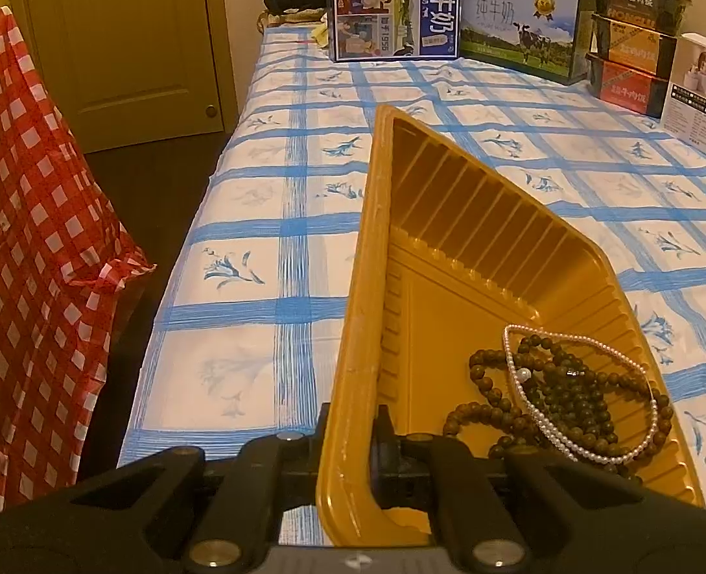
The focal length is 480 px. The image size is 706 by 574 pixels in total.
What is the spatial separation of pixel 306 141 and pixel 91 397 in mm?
514

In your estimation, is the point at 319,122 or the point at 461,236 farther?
the point at 319,122

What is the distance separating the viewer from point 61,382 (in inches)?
24.58

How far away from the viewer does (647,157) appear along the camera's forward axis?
594mm

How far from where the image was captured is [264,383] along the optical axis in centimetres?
30.4

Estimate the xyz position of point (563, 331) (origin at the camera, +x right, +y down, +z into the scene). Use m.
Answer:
(0.153, 0.032, 0.326)

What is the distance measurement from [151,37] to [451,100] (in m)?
1.470

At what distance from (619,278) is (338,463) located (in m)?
0.370

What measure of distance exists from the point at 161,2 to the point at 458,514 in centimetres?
200.8

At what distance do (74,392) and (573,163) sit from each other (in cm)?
79.3

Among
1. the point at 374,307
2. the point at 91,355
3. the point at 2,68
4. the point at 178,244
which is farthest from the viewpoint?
the point at 178,244

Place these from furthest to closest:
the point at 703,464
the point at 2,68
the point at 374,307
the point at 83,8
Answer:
the point at 83,8, the point at 2,68, the point at 703,464, the point at 374,307

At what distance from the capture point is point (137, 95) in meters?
1.758

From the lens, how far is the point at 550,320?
34.3cm

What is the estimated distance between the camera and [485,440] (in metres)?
0.227

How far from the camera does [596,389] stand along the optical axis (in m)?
0.263

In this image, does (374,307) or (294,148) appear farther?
(294,148)

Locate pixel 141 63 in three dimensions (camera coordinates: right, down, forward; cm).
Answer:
(-85.7, -91.0, 167.7)

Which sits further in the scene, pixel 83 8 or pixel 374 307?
pixel 83 8

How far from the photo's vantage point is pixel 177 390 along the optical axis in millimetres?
297

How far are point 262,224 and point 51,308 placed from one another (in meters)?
0.434

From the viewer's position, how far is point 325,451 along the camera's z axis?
0.102m

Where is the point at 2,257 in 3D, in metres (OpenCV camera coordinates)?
(-0.456, -0.041, 0.509)
